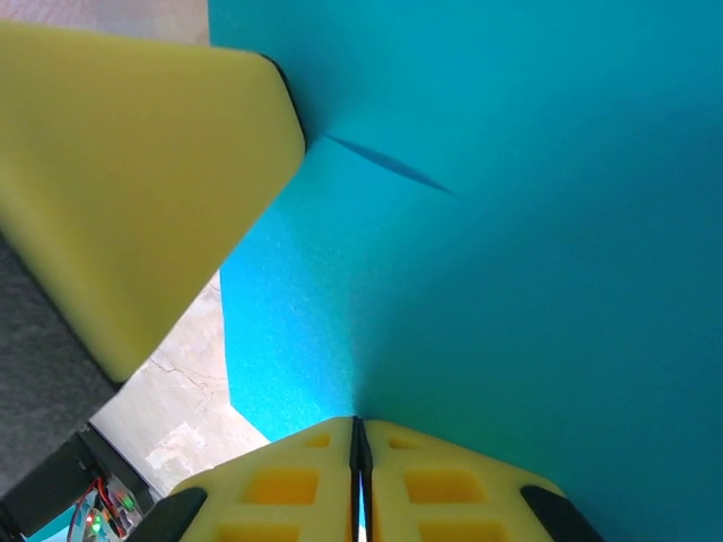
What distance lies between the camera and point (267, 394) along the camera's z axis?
114mm

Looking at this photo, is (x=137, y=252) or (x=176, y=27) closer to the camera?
(x=137, y=252)

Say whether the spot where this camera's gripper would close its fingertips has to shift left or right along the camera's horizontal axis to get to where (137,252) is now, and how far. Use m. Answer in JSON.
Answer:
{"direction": "left", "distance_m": 0.023}

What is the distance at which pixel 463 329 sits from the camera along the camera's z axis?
65mm

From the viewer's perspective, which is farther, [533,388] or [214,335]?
[214,335]

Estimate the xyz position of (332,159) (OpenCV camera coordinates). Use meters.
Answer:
(-0.004, -0.017, 0.066)

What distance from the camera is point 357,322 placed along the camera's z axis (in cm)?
7.9

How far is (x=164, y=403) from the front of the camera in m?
0.183

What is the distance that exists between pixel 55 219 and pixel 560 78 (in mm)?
48

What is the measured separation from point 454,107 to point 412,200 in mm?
14

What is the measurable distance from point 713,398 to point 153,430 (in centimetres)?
22.8

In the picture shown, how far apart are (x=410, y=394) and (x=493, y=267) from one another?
32mm

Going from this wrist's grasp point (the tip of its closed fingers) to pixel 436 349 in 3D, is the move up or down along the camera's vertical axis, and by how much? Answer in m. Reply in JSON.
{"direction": "up", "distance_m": 0.023}

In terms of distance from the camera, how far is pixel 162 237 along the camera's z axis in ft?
0.153

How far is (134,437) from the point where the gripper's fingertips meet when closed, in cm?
21.4

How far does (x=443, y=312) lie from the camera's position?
0.066 m

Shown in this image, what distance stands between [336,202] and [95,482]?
38.4cm

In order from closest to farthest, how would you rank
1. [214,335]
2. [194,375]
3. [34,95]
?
[34,95] < [214,335] < [194,375]

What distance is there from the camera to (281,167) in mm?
61

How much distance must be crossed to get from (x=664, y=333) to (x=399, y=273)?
34 millimetres

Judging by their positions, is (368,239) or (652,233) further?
(368,239)

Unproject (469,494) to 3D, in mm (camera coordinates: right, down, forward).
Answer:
(17, 34, 67)

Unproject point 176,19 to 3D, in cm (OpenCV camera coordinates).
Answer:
(-3.0, -4.3, 7.4)

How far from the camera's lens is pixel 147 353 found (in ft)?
0.153

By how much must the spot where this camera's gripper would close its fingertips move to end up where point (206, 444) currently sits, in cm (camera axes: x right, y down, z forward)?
(-6.0, 3.1, 7.8)

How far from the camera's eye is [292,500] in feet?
0.232

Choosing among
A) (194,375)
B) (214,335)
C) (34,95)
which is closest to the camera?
(34,95)
